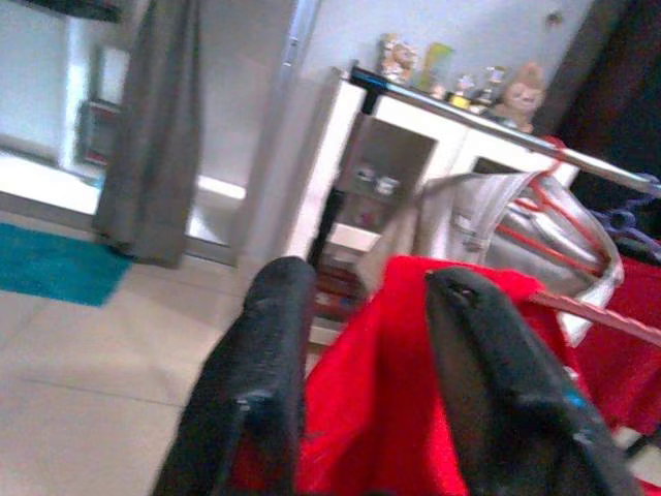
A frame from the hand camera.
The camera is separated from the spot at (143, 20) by 1095 millimeters.
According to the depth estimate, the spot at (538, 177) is 671 millimeters from the camera.
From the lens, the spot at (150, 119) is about 1177 millimeters away.
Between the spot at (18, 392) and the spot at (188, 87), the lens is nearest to the spot at (18, 392).
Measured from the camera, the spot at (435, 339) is 86 millimeters away.
